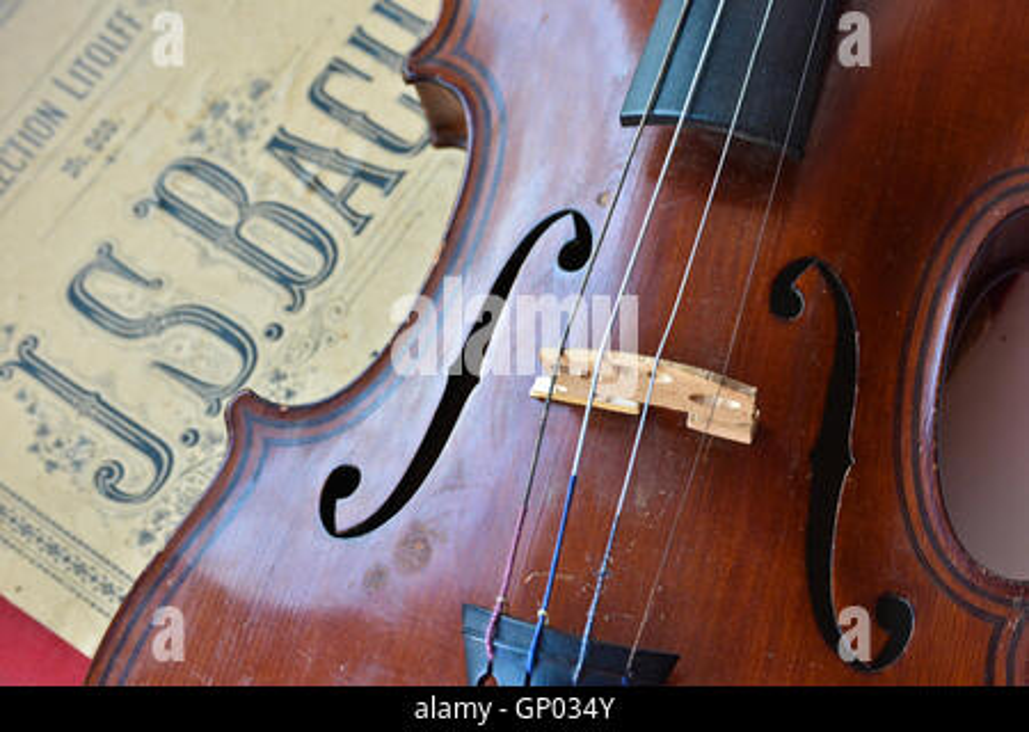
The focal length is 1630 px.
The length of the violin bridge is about 3.9 cm.
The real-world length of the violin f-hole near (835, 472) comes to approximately 7.7 cm.
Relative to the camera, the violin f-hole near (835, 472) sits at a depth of 30.3 cm.
